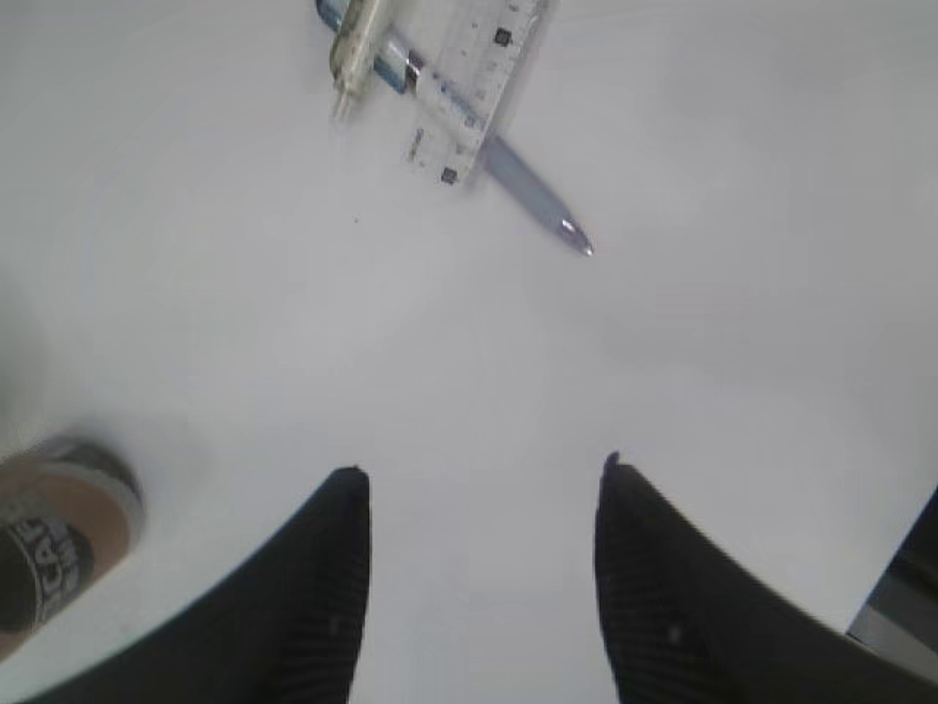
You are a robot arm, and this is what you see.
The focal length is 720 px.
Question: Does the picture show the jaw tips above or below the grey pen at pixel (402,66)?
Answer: below

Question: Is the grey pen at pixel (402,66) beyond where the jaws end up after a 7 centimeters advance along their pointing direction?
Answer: yep

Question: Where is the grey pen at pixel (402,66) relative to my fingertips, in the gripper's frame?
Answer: left 2.8 centimeters, up 6.7 centimeters, forward 17.3 centimeters

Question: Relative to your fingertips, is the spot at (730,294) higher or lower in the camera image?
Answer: higher

